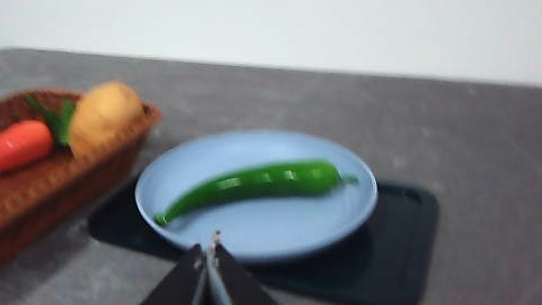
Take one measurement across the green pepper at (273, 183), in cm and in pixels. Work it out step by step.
Physical size ≈ 14.2 cm
Edges: (171, 203), (337, 171)
Apparent size = sqrt((337 - 171)^2 + (203 - 171)^2) = 169 px
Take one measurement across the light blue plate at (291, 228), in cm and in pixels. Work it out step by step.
Physical size ≈ 19.0 cm
Edges: (136, 196), (376, 196)
Apparent size = 376 - 136 = 240 px
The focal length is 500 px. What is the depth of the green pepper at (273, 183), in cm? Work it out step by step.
Depth = focal length * physical size / apparent size = 500 * 14.2 / 169 = 42.0 cm
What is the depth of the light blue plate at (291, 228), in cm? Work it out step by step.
Depth = focal length * physical size / apparent size = 500 * 19.0 / 240 = 39.6 cm
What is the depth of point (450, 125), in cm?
55.7
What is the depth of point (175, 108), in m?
0.664
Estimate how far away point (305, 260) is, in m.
0.366
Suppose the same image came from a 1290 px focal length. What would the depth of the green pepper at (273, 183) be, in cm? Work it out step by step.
Depth = focal length * physical size / apparent size = 1290 * 14.2 / 169 = 108.4 cm
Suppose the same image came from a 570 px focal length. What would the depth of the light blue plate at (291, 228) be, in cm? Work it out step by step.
Depth = focal length * physical size / apparent size = 570 * 19.0 / 240 = 45.1 cm
